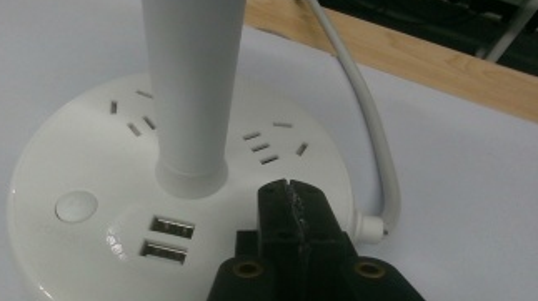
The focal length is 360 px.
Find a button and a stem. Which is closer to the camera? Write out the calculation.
Button: at (75, 205), depth ≈ 11.2 cm
Stem: at (189, 87), depth ≈ 8.6 cm
Comparison: 8.6 < 11.2
Closer: stem
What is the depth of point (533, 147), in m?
0.21
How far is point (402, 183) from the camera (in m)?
0.18
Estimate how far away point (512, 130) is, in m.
0.22
